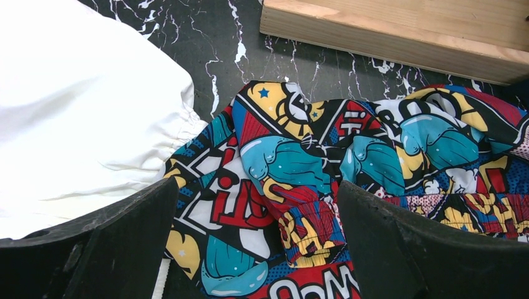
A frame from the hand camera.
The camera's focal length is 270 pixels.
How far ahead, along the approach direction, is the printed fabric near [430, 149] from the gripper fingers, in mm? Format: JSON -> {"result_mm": 113}
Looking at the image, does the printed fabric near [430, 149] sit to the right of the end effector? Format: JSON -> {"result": true}
